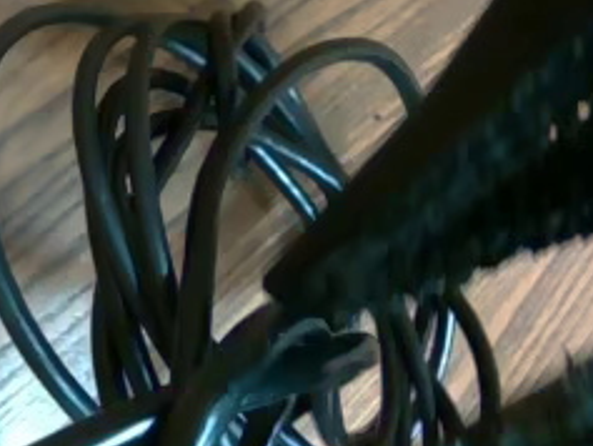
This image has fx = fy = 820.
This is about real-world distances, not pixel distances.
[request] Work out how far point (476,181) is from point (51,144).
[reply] 4.0 inches
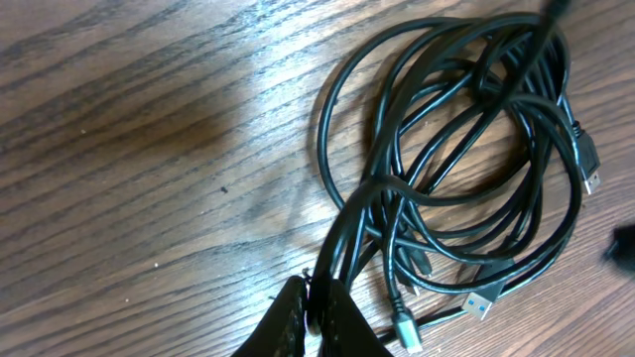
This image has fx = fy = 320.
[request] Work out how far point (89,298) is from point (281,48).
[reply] 5.0 inches
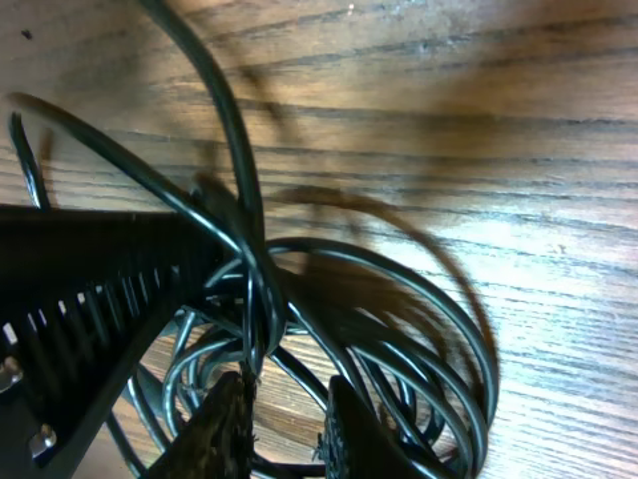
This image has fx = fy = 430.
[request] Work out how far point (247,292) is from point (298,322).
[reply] 0.8 inches
